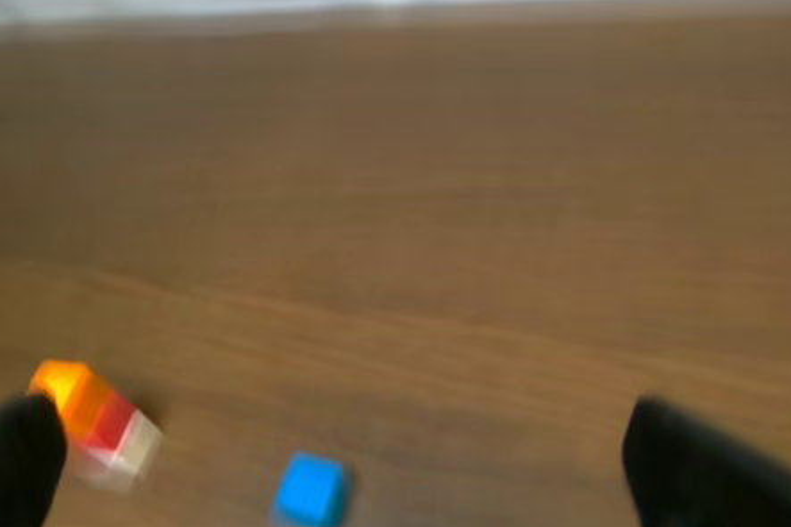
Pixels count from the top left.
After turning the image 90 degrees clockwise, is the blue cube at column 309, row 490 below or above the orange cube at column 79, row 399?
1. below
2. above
1

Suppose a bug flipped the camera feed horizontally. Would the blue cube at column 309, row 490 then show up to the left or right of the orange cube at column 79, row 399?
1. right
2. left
2

